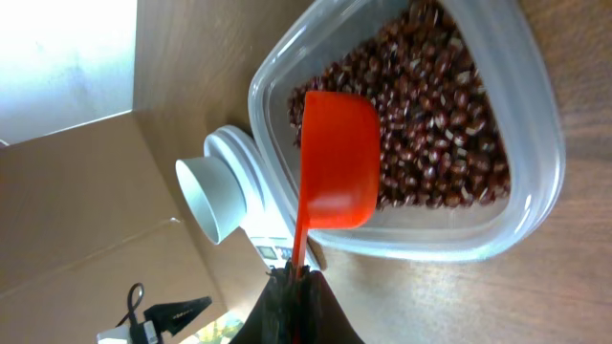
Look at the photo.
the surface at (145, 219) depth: 110.8 centimetres
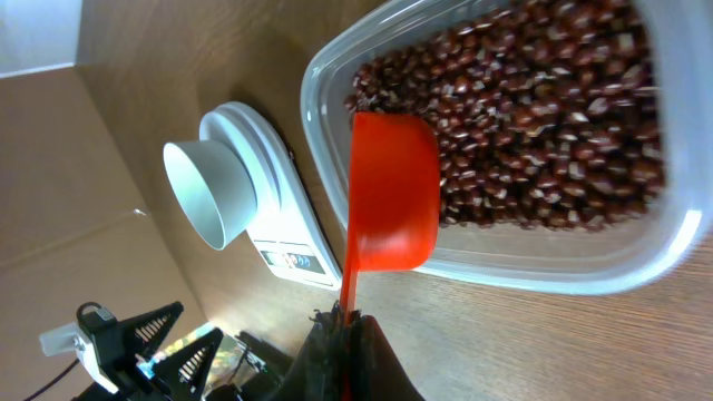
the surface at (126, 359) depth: 37.5 centimetres
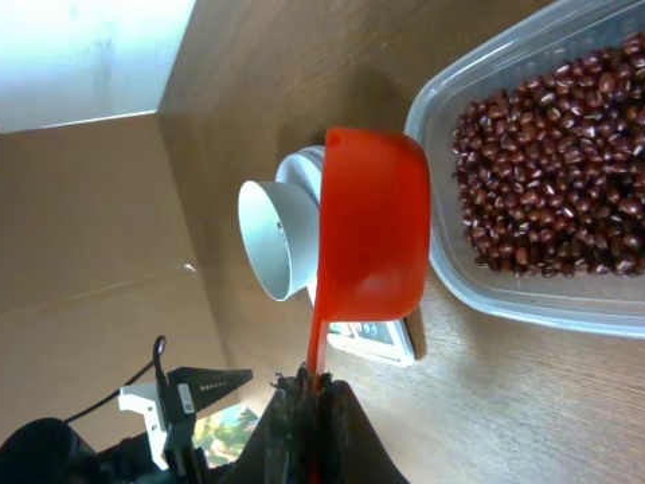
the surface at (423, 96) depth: 20.6 centimetres
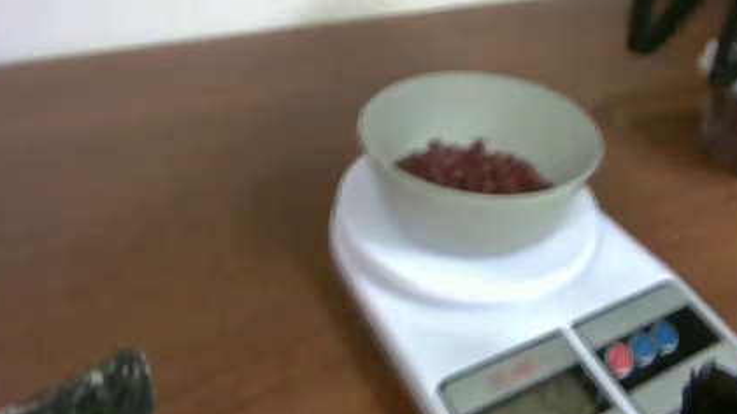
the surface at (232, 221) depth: 36.0 centimetres
